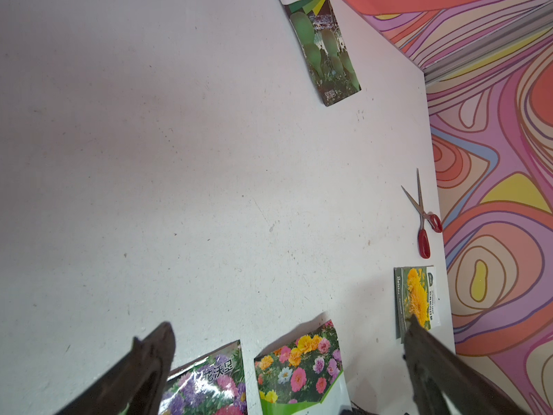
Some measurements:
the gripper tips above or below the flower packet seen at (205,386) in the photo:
above
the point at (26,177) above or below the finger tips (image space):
above
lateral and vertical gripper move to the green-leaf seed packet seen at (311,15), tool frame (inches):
right 1; up 6
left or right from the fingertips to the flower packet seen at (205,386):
left
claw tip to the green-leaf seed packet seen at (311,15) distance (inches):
15
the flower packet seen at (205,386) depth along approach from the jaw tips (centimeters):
5
